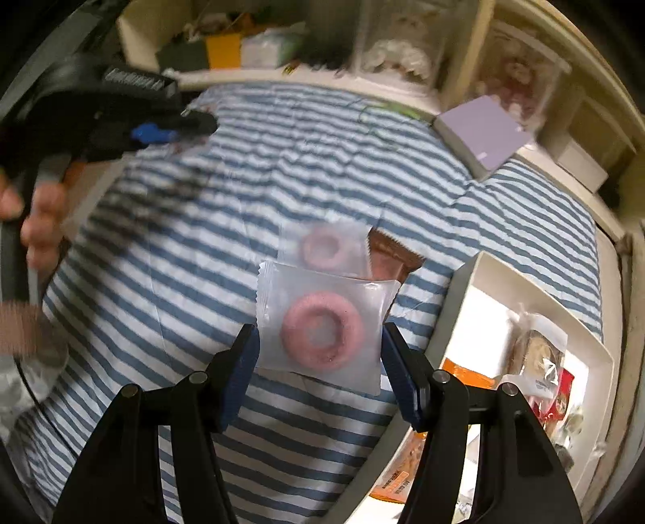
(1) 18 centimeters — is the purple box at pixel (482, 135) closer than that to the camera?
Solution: no
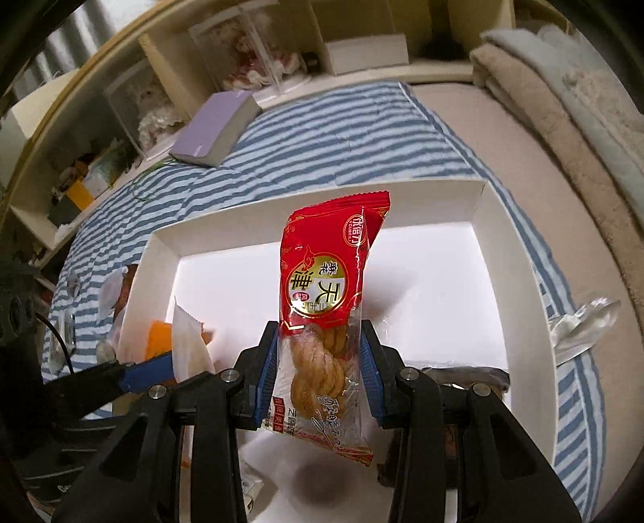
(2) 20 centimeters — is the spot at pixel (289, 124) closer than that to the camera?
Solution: no
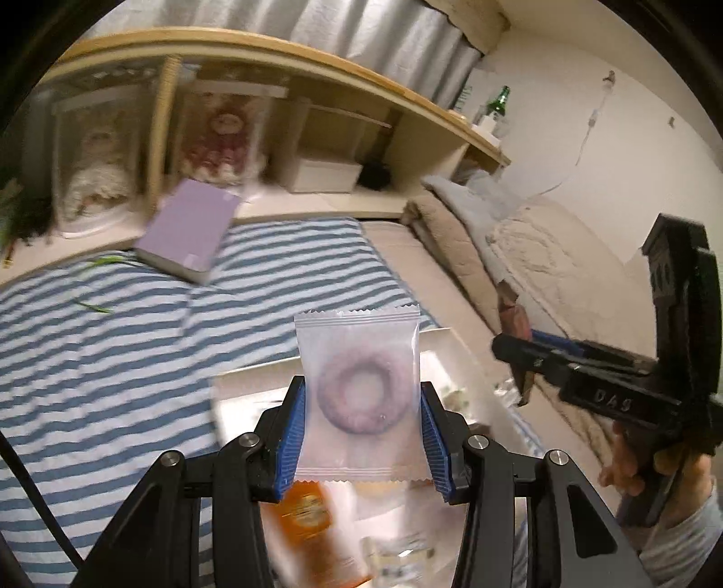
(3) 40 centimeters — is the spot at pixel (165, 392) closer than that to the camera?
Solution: yes
